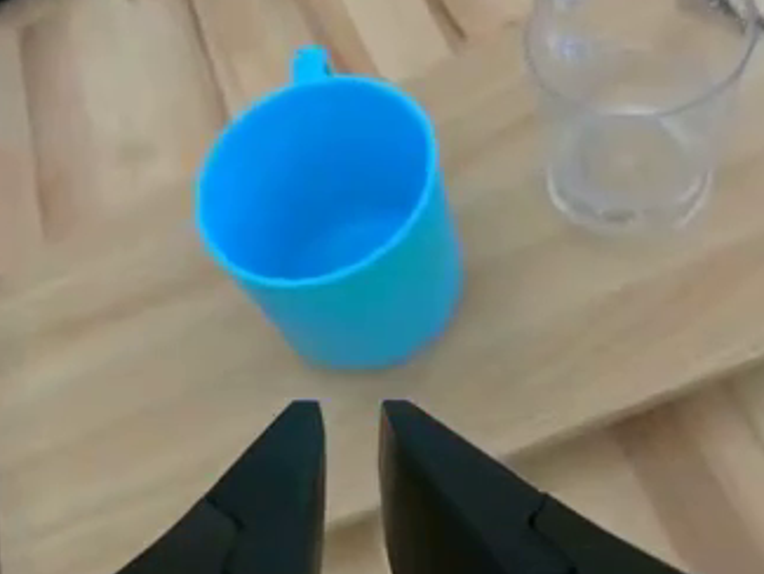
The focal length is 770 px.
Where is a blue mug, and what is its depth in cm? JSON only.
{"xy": [330, 224], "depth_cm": 34.2}
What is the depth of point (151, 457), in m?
0.339
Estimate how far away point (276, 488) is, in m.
0.077
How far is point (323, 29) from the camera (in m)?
0.490
